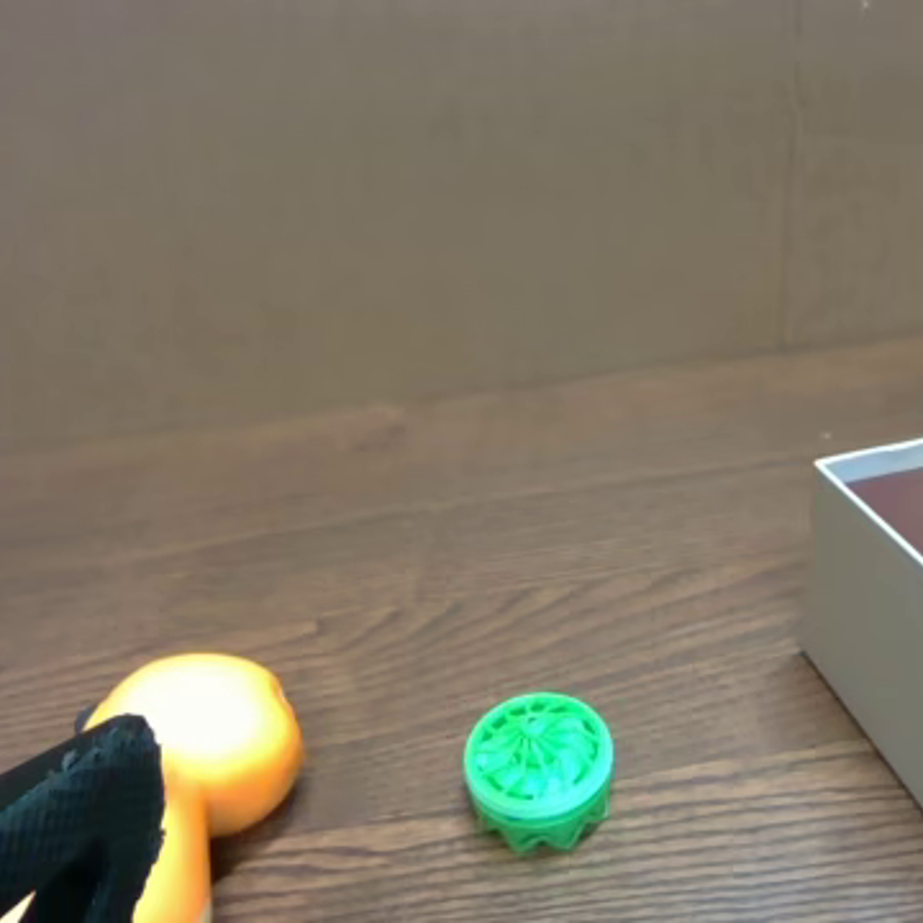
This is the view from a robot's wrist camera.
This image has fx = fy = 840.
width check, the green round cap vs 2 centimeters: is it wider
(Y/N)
Y
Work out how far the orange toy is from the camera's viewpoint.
26.2 centimeters
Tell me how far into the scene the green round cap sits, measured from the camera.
27.6 centimeters
